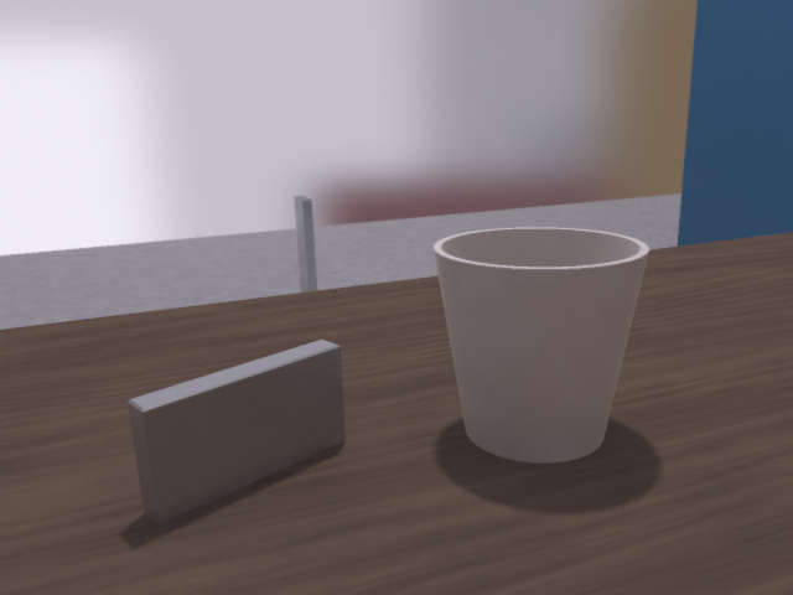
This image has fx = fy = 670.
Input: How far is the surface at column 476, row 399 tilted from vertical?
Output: 9 deg
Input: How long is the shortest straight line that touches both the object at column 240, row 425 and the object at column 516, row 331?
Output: 4 cm
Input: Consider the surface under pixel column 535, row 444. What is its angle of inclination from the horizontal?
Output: 81 deg
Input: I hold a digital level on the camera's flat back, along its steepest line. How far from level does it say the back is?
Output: 74 deg
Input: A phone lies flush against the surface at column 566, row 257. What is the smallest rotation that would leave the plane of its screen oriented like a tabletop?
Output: 81 deg
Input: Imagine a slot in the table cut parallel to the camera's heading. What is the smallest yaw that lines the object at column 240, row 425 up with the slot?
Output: 47 deg
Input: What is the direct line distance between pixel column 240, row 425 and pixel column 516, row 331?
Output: 11 cm
